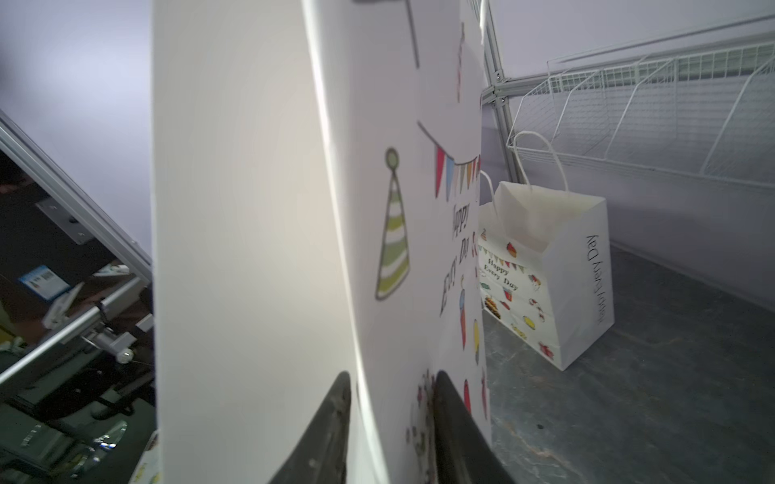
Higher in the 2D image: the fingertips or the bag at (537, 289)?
the bag at (537, 289)
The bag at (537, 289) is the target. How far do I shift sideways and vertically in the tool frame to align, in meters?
right by 0.233m, then down by 0.179m
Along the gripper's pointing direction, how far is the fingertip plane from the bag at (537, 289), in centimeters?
29.2cm
